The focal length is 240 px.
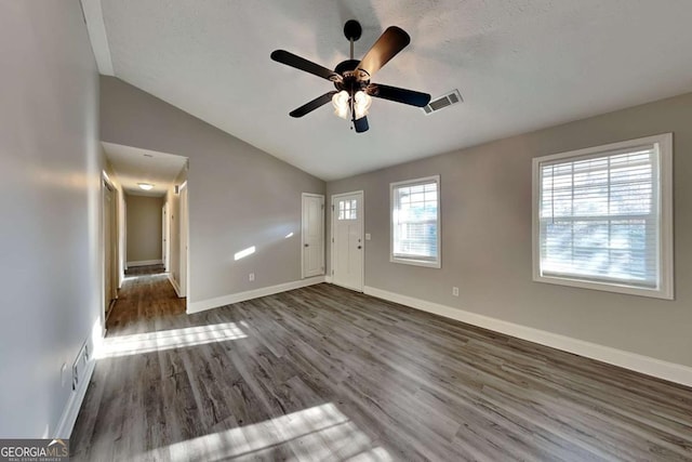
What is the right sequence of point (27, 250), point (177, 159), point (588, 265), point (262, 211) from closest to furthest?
point (27, 250)
point (588, 265)
point (177, 159)
point (262, 211)

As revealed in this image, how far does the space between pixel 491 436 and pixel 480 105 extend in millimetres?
2817

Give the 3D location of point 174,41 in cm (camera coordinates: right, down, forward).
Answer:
(-166, -183, 233)

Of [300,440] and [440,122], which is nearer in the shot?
[300,440]

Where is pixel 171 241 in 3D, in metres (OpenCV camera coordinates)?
(-4.27, 0.26, 5.89)

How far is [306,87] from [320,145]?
1.26 m

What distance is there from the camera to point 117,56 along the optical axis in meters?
2.67

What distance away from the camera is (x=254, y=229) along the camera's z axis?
173 inches

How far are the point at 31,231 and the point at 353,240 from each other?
4.16 metres

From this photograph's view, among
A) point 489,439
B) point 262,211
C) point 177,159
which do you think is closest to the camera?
point 489,439

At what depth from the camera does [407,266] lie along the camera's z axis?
13.2 ft

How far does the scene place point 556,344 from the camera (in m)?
2.61

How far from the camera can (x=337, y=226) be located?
17.5ft

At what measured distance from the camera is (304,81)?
8.38ft

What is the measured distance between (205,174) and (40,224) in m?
2.77

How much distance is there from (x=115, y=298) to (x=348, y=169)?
487 cm

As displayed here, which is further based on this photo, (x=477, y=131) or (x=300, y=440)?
(x=477, y=131)

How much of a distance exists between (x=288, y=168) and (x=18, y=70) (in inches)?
152

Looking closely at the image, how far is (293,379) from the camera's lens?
2.11 meters

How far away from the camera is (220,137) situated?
3.94 metres

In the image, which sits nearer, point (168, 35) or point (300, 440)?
point (300, 440)

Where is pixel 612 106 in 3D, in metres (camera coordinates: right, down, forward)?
(2.51, -1.17, 2.27)

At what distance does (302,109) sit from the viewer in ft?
6.93
